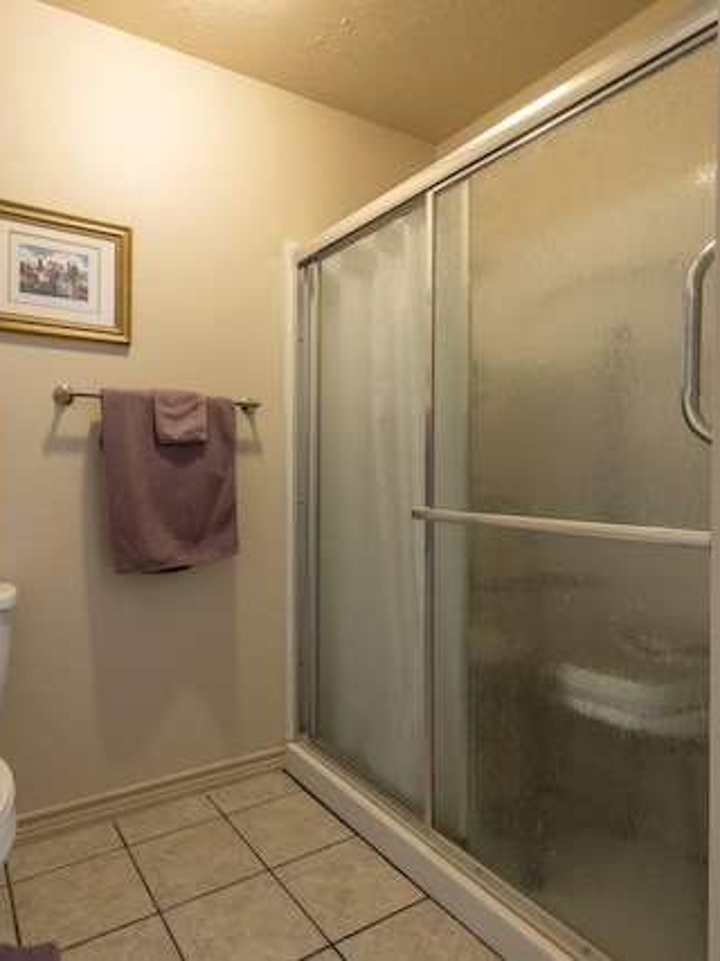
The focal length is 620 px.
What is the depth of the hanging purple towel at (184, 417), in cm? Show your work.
Edge pixels: (153, 417), (208, 417)
True span ≈ 15.9 cm
Apparent span = 208 - 153 = 55 px
Distance = focal length · true span / apparent span = 620 · 15.9 / 55 = 179.2 cm
